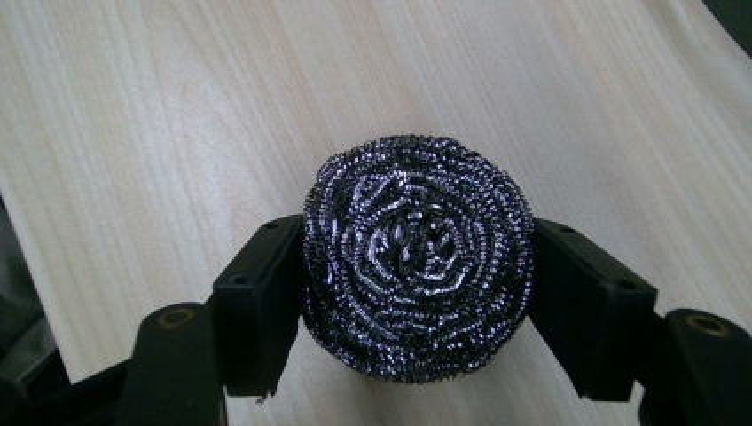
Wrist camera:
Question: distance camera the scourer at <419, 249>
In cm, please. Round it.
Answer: 7 cm

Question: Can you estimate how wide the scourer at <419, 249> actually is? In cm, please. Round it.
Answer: 4 cm

